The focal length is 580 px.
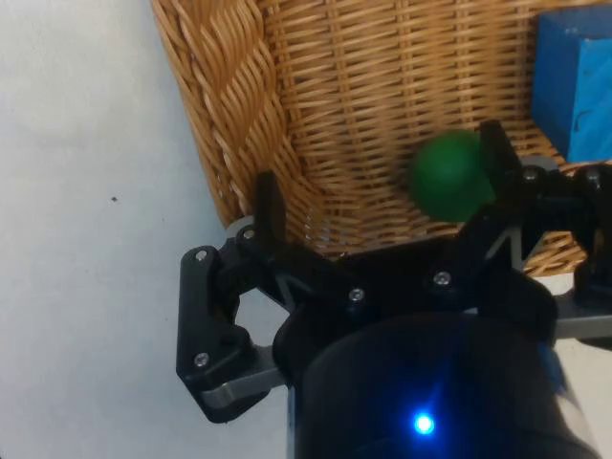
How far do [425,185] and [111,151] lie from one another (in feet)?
0.539

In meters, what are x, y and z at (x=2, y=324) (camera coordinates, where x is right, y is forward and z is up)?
(-0.194, 0.372, -0.054)

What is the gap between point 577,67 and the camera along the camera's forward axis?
21.7 cm

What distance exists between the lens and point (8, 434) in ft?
1.399

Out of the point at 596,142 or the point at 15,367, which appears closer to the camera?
the point at 596,142

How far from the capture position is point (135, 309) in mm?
363

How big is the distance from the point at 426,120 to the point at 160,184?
145 millimetres

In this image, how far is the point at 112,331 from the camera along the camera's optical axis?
1.224 ft

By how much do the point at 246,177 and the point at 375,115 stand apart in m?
0.073

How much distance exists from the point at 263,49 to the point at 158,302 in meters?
0.176

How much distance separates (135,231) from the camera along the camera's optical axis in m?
0.334

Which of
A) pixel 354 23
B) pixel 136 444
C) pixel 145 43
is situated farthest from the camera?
pixel 136 444

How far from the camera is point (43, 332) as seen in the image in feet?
1.229

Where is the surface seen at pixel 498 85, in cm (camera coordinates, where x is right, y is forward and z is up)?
(8.8, 26.9, 7.1)

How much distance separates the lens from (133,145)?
0.306 m

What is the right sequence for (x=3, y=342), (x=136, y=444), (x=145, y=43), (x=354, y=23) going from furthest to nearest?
(x=136, y=444), (x=3, y=342), (x=145, y=43), (x=354, y=23)

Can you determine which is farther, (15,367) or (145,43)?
(15,367)

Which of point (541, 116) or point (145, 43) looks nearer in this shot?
point (541, 116)

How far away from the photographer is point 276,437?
423 mm

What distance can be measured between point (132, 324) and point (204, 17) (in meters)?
0.214

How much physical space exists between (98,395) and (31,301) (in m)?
0.085

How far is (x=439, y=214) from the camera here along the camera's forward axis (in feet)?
0.889

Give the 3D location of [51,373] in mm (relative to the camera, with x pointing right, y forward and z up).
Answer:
(-172, 393, -90)
